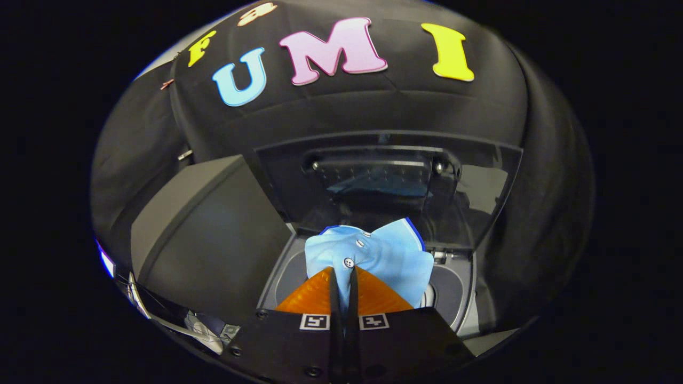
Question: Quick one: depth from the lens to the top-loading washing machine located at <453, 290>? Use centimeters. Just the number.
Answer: 22.0

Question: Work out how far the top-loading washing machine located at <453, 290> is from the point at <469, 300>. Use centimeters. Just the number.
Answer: 4.3

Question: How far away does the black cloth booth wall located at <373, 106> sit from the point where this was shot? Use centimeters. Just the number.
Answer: 58.6

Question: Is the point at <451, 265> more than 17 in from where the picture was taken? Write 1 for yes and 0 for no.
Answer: 0

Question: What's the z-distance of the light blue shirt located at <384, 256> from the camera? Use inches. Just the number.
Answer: 6.1

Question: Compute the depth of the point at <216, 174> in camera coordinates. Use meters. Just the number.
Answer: 0.250

